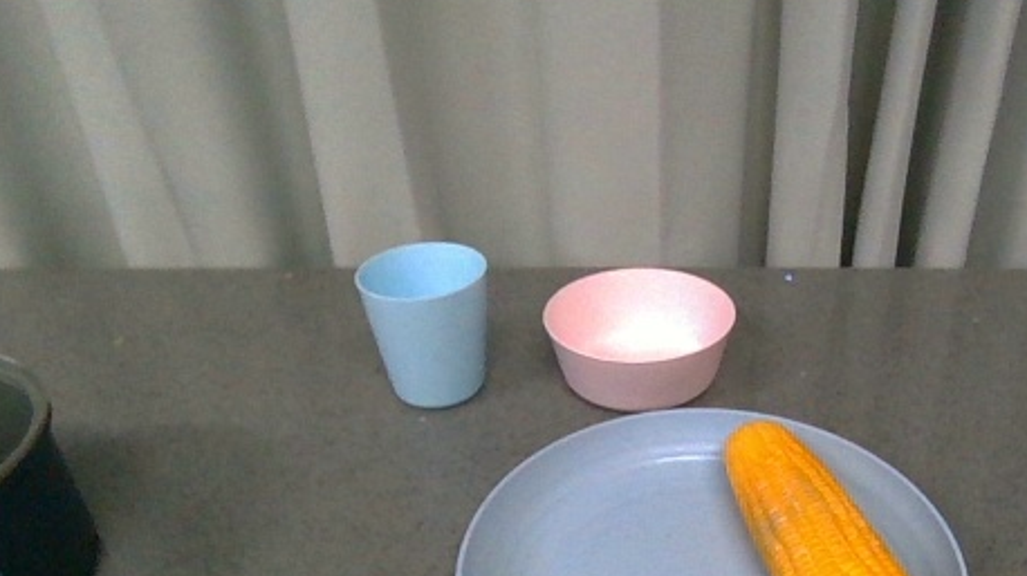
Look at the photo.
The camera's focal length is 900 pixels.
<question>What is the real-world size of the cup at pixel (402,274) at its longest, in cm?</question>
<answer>Roughly 10 cm.</answer>
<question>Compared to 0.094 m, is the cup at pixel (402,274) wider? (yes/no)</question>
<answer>No.</answer>
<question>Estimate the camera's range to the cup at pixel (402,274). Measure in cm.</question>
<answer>Roughly 55 cm.</answer>
